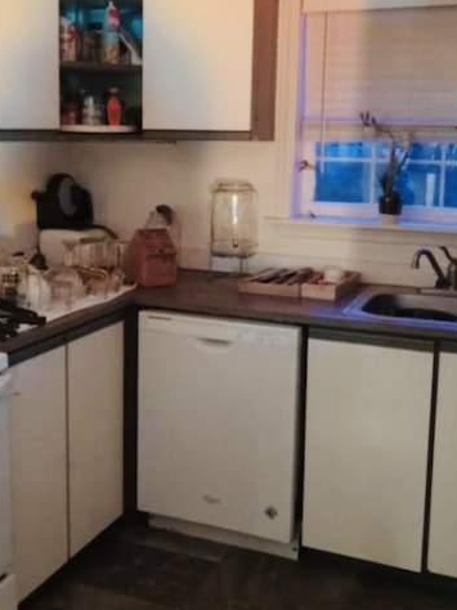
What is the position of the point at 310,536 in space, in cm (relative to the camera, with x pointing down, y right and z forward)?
(77, 27, 278)

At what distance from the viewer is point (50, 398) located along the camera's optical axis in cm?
242

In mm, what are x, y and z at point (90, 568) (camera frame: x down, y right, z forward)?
(883, -465, 2755)

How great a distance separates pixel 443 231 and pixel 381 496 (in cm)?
96

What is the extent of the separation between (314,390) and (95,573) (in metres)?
0.95

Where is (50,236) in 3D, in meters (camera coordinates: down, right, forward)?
(-0.27, -0.70, 3.12)

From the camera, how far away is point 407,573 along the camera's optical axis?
2.71 metres

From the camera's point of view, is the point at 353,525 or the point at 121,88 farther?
the point at 121,88

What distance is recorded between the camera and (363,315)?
8.58 feet

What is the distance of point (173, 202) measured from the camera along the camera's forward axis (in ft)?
10.9

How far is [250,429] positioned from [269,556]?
483mm

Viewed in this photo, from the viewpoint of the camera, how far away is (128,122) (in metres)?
3.13

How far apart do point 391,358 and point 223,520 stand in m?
0.84

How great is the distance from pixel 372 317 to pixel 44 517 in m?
1.19

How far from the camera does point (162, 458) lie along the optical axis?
290 cm

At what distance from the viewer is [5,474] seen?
7.10 feet

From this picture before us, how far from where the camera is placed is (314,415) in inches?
106

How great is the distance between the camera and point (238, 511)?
2.83 meters

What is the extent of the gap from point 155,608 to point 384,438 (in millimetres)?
889

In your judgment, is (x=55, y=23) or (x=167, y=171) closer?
(x=55, y=23)
